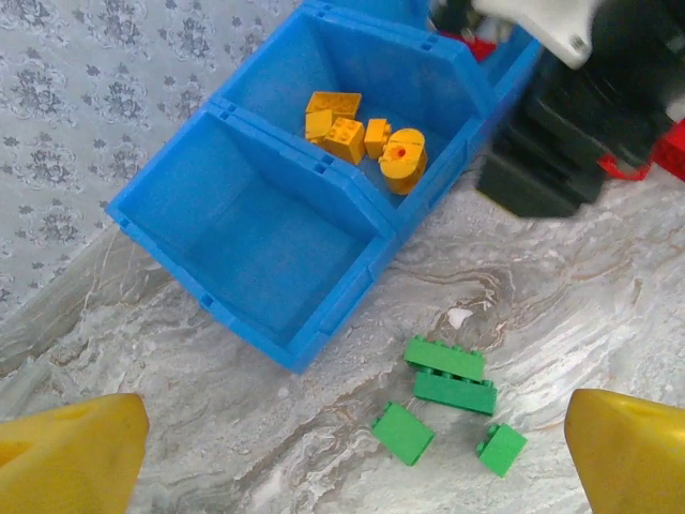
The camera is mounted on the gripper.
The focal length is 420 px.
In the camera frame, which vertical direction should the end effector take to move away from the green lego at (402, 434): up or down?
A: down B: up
B: up
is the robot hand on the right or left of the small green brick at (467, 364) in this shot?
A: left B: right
A: left
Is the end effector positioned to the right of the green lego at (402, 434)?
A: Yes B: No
B: No
